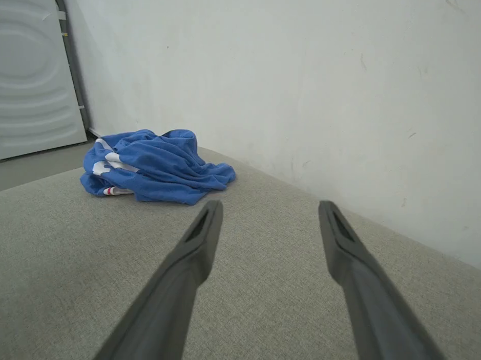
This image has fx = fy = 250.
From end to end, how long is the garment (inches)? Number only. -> 9.4
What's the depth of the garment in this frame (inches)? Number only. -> 14.0
